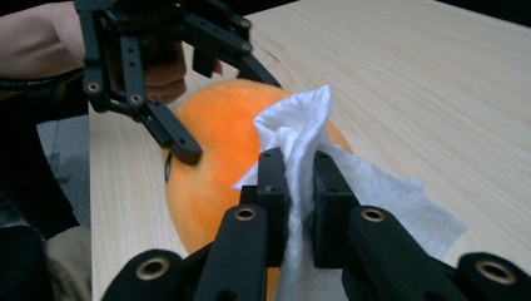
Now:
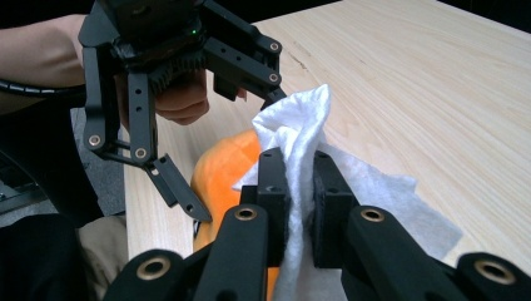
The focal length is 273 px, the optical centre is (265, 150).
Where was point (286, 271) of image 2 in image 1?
moved
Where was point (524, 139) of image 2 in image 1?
[494, 117]
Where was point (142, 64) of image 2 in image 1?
moved
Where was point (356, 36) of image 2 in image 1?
[328, 29]
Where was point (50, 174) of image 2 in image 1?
[15, 185]
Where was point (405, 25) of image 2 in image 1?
[376, 16]
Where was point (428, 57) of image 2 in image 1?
[400, 44]
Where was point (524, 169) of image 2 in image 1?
[495, 146]
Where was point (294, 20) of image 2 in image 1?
[267, 16]
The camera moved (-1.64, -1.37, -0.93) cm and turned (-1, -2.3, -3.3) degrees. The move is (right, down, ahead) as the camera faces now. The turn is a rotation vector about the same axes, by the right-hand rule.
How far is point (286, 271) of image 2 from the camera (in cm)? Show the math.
Match in image 1: it moved, so can't triangulate
Depth by eye ~ 7.7 cm
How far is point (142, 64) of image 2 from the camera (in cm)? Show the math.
Match in image 1: it moved, so can't triangulate
Depth by eye ~ 15.4 cm
